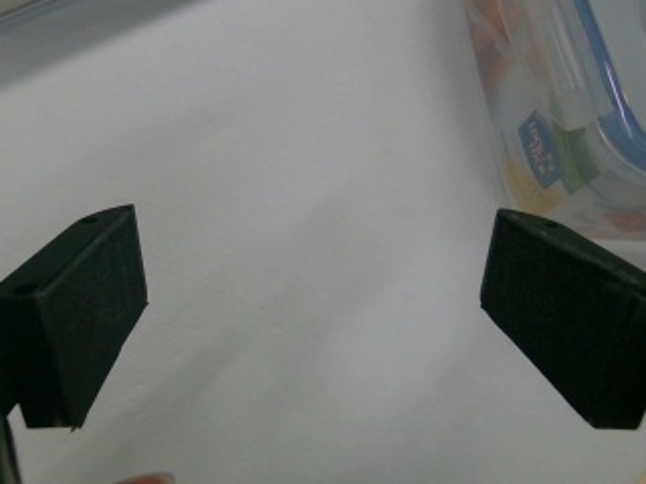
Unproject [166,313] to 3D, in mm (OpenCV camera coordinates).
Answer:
(-57, 26, 156)

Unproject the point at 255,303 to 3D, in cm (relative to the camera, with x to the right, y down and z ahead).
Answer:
(-2.6, 2.3, 16.4)

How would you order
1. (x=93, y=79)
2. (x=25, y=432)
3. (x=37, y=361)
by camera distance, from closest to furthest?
(x=37, y=361) → (x=25, y=432) → (x=93, y=79)

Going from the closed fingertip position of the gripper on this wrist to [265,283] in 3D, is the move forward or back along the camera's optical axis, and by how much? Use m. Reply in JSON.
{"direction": "forward", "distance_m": 0.061}

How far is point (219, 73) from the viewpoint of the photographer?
0.21m

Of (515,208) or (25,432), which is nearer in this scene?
(25,432)

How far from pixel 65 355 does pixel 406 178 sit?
0.16 m

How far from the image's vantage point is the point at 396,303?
0.17 metres

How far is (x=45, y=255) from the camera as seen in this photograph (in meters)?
0.07

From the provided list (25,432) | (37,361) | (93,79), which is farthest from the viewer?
(93,79)

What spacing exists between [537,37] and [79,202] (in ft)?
0.62

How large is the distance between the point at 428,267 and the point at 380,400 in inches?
2.27

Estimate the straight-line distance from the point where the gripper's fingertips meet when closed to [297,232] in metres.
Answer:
0.07

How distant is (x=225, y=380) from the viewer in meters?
0.15

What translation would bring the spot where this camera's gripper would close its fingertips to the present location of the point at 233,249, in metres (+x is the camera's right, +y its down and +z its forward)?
(-0.031, 0.007, 0.064)

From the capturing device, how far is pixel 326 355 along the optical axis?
0.530ft

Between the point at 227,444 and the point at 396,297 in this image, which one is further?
the point at 396,297

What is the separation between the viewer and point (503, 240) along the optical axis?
4.01 inches

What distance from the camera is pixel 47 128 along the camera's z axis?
7.01 inches

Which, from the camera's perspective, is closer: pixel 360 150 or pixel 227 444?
pixel 227 444

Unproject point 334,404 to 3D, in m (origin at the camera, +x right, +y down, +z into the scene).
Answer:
(0.004, 0.057, 0.155)

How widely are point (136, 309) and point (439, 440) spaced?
0.12 m

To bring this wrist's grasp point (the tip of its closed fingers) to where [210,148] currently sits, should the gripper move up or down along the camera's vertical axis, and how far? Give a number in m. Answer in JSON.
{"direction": "up", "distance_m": 0.037}

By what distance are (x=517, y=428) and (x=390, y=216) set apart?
0.305ft

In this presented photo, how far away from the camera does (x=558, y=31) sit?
16.0 centimetres

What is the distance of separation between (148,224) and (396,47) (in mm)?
159

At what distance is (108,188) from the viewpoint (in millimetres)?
172
